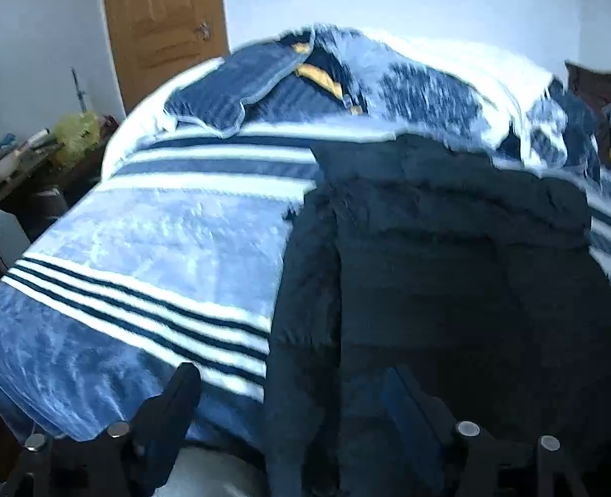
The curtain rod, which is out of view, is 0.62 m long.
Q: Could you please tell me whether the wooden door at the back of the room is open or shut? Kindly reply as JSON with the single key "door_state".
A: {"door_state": "shut"}
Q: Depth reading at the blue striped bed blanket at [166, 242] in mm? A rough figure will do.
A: I'd estimate 428 mm.
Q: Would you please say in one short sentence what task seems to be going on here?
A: The gripper seems to be about to handle or fold a dark padded garment laid out on a bed.
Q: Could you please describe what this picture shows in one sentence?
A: A two-fingered gripper is held over a bed with a blue, white and dark striped cover, on which a black padded jacket is spread out, with more fabric heaped behind it and a wooden door in the background.
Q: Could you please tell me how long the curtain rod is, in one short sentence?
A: The curtain rod is 0.62 m long.
